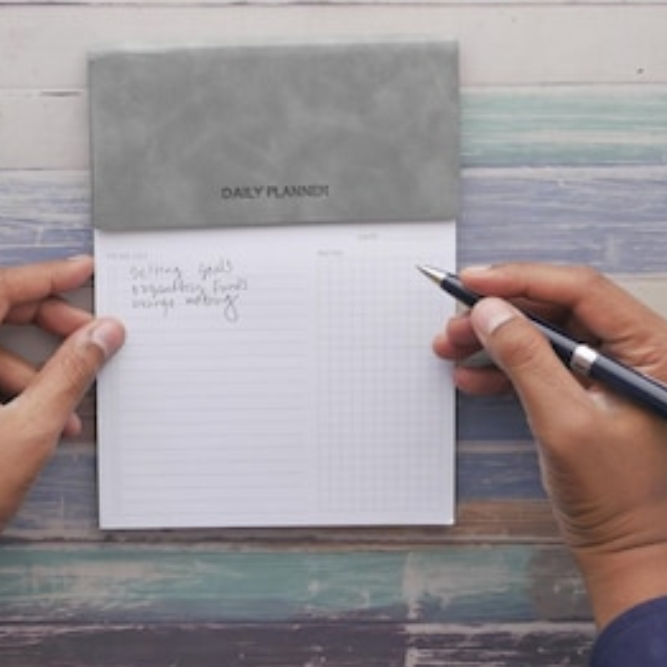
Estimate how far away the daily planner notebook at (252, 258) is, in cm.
78.1
